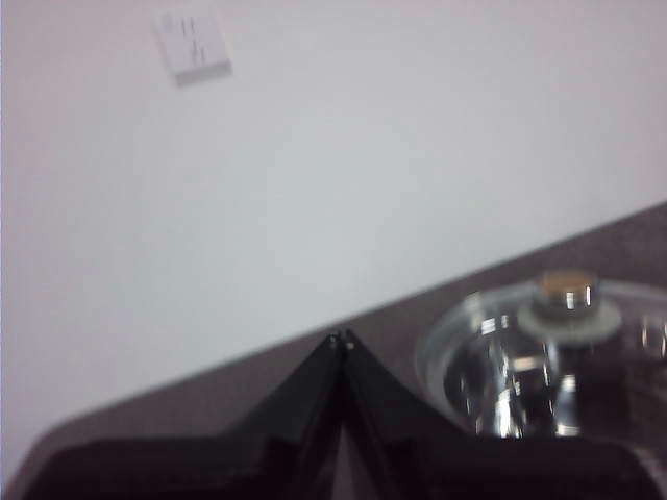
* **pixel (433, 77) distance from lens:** 31.7 inches
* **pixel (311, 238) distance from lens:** 32.5 inches
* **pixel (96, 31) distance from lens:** 26.0 inches
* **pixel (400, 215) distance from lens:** 33.8 inches
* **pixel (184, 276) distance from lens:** 30.7 inches
